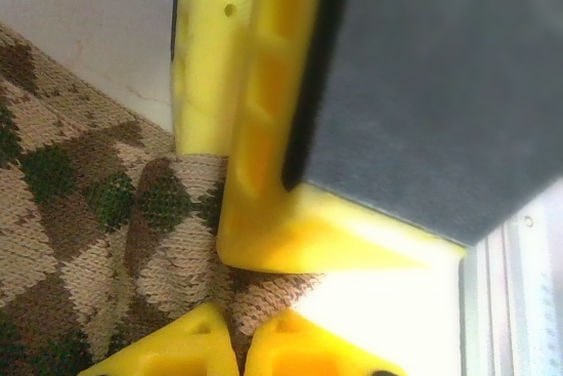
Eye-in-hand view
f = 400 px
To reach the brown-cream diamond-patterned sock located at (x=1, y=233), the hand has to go left.
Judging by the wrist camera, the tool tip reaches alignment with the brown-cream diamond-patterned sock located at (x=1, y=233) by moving up.
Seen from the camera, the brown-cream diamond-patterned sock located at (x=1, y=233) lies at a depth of 8.5 cm.
